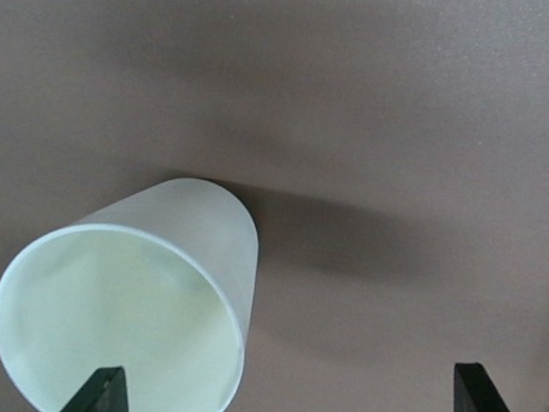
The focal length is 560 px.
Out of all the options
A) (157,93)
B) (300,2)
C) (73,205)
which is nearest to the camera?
(300,2)

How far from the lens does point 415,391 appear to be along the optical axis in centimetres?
25.4

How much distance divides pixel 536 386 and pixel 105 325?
0.19 m

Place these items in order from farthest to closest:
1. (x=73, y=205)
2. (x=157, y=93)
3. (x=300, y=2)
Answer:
(x=73, y=205) → (x=157, y=93) → (x=300, y=2)

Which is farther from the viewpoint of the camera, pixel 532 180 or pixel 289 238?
pixel 289 238

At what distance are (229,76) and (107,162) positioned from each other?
0.213 feet

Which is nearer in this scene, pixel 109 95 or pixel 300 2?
pixel 300 2

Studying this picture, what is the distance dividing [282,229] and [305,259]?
1.7 cm

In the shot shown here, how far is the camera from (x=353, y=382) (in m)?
0.26

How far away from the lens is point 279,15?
8.24 inches

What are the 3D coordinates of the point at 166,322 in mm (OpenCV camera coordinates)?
(-43, 46, 229)

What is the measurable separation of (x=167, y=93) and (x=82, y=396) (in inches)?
4.99

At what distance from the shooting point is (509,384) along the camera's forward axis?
0.804 feet

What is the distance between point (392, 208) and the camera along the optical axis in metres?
0.23

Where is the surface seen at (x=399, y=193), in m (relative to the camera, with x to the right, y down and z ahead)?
(0.052, -0.005, 0.224)

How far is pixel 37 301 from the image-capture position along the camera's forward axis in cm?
18.8

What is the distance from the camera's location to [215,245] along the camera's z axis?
0.588 ft

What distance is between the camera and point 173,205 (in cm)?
19.2

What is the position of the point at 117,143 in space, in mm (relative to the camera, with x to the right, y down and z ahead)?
(-65, -26, 237)

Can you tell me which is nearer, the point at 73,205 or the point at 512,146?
the point at 512,146

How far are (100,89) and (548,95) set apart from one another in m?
0.18

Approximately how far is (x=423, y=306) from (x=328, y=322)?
0.04 m

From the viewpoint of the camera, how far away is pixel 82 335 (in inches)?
8.03
